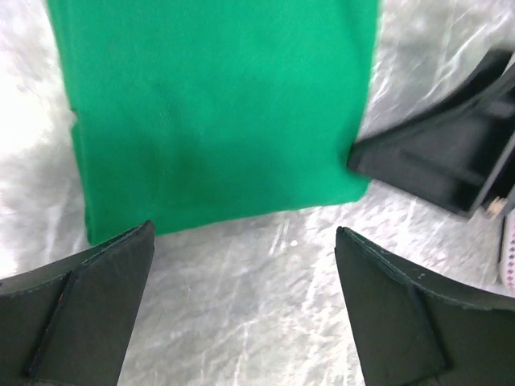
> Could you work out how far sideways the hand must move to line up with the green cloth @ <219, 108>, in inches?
left by 0.7 inches
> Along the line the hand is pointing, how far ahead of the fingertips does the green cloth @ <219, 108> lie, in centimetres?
7.9 centimetres
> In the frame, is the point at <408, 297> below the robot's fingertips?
yes
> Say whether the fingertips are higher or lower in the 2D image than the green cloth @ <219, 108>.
lower
